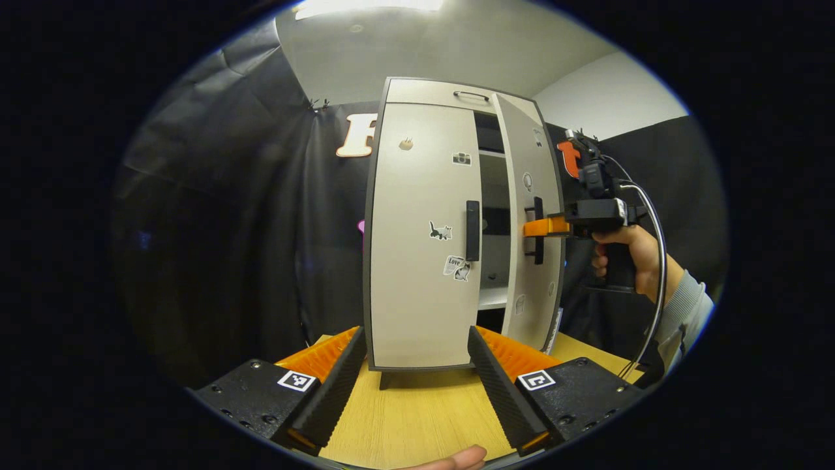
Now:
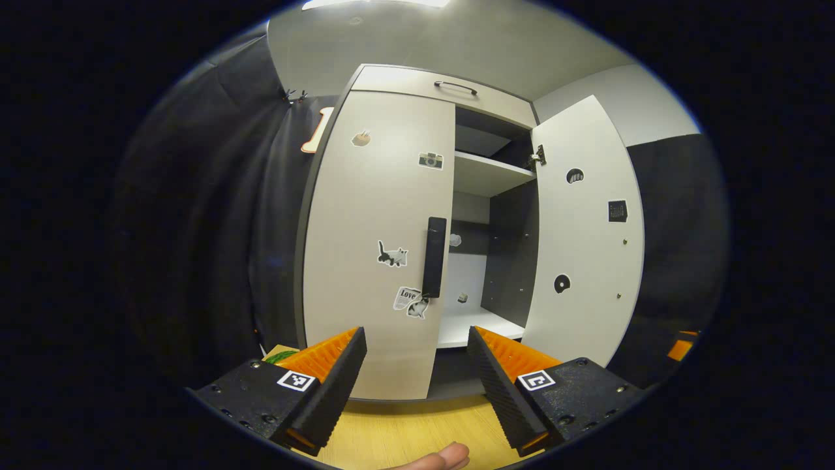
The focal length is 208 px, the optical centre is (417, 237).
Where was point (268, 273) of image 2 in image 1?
[314, 266]
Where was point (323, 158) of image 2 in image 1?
[377, 162]
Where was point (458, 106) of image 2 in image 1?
[475, 112]
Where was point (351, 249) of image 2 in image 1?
[409, 230]
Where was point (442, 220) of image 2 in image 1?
[476, 204]
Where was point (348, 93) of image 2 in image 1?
[385, 105]
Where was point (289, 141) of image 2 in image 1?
[321, 146]
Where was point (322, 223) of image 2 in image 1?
[384, 211]
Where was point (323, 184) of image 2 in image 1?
[381, 181]
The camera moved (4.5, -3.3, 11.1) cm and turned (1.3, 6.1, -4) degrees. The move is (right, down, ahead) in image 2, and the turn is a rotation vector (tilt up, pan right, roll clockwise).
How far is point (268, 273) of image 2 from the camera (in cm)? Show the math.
Same point in image 1: (314, 266)
Lens distortion: too large to triangulate
Depth by eye: about 68.1 cm
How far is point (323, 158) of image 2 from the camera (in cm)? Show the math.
Same point in image 1: (377, 162)
Lens distortion: too large to triangulate
Depth by eye: about 32.5 cm
